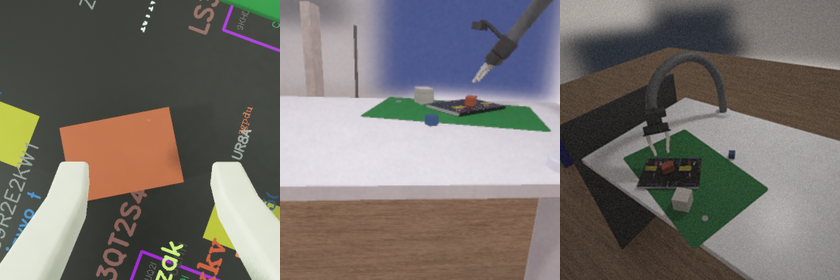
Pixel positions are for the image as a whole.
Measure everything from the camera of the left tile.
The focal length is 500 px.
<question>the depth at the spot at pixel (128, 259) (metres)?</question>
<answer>0.242 metres</answer>
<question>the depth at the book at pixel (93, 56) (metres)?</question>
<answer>0.247 metres</answer>
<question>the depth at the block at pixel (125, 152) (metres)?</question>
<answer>0.216 metres</answer>
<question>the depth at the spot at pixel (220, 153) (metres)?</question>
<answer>0.246 metres</answer>
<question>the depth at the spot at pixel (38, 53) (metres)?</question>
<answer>0.247 metres</answer>
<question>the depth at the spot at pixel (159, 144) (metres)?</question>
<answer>0.216 metres</answer>
